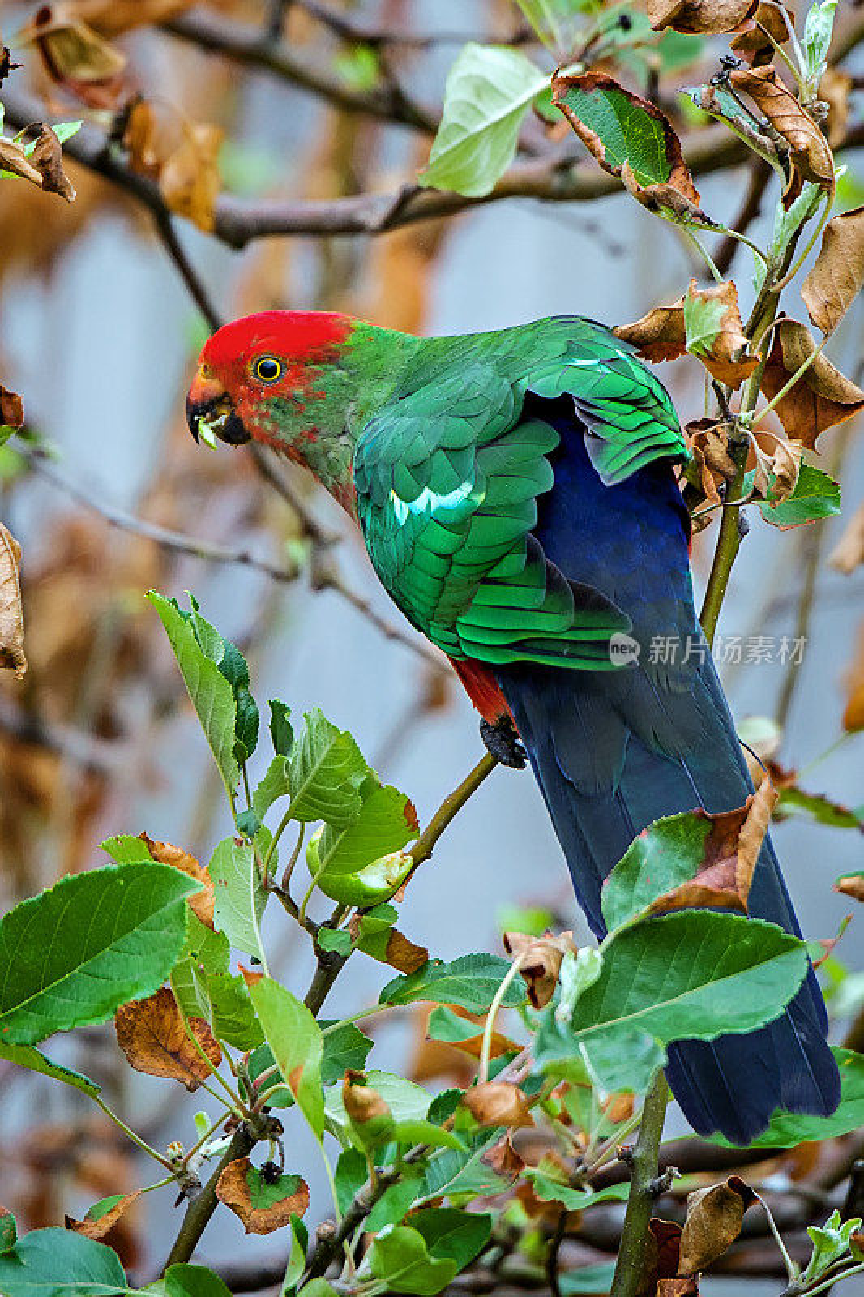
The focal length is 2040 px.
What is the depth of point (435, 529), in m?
0.901
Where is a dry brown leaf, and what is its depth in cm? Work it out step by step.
Pixel: (623, 172)
Endpoints: (561, 75), (701, 216)
Span in pixels = sqrt((701 - 561)**2 + (216 - 75)**2) = 199 px
True span ~ 6.9 cm
Depth = focal length * true span / span in pixels = 2040 * 6.9 / 199 = 70.7 cm
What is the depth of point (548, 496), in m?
0.878
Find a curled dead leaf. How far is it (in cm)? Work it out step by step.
Pixel: (725, 856)
Endpoints: (663, 913), (774, 787)
Span in pixels = sqrt((774 - 663)**2 + (913 - 787)**2) = 168 px
True span ~ 5.0 cm
Depth = focal length * true span / span in pixels = 2040 * 5.0 / 168 = 60.7 cm
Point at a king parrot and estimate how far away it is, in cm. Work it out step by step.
Pixel: (538, 597)
Endpoints: (350, 318), (837, 1103)
Span in pixels = sqrt((837 - 350)**2 + (1103 - 318)**2) = 924 px
True span ~ 39.0 cm
Depth = focal length * true span / span in pixels = 2040 * 39.0 / 924 = 86.1 cm
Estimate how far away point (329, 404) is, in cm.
110.9
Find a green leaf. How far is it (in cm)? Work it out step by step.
Pixel: (681, 981)
Endpoints: (542, 1020), (804, 949)
Span in pixels = sqrt((804 - 542)**2 + (1020 - 949)**2) = 271 px
True span ~ 8.1 cm
Depth = focal length * true span / span in pixels = 2040 * 8.1 / 271 = 61.0 cm
